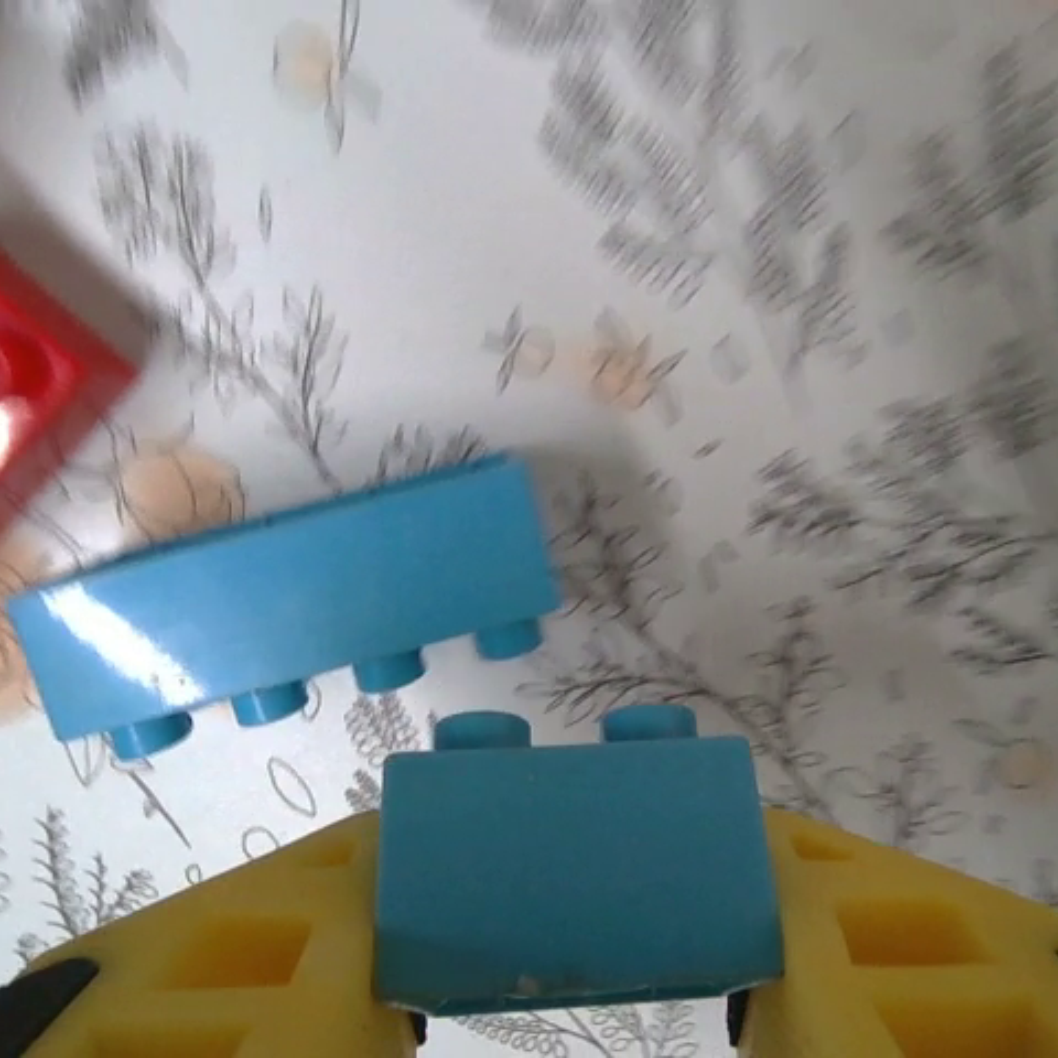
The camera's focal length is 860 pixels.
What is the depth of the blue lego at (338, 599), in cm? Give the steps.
Real size ≈ 6.2 cm
Opposite edges: (39, 681), (543, 544)
Apparent size = sqrt((543 - 39)^2 + (681 - 544)^2) = 522 px
Depth = focal length * real size / apparent size = 860 * 6.2 / 522 = 10.2 cm
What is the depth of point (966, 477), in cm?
13.9
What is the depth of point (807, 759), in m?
0.144
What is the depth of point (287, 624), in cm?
10.4
